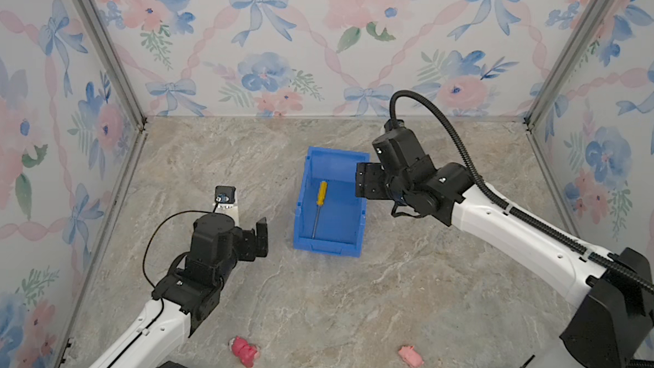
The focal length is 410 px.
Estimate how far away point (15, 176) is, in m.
0.74
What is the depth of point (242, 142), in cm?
117.0
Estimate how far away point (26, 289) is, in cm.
77.3
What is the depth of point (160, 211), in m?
1.03
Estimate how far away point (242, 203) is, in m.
1.05
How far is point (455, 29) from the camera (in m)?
1.04
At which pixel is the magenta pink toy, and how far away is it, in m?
(247, 354), 0.791 m
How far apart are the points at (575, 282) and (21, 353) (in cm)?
91.3
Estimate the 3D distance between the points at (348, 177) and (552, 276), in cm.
64.6
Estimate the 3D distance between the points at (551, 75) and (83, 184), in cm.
123.6
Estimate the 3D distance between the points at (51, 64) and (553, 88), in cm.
123.7
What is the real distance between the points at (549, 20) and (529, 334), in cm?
73.4
